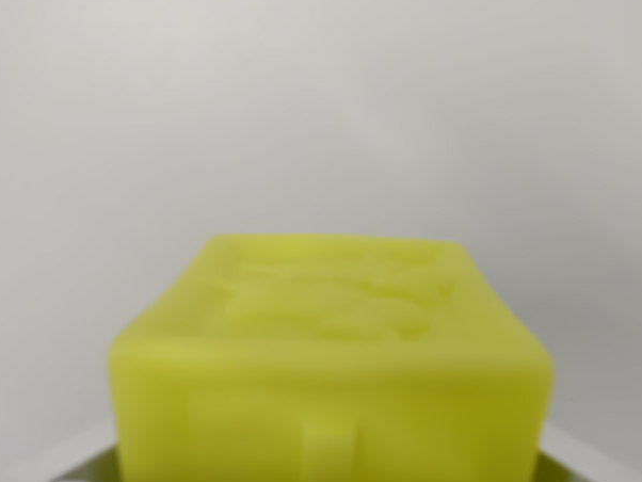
point column 255, row 223 camera range	30.6 centimetres
camera range to point column 178, row 241	31.0 centimetres
distance between point column 578, row 85 and point column 147, row 86	22.5 centimetres
point column 578, row 85 depth value	28.1 centimetres
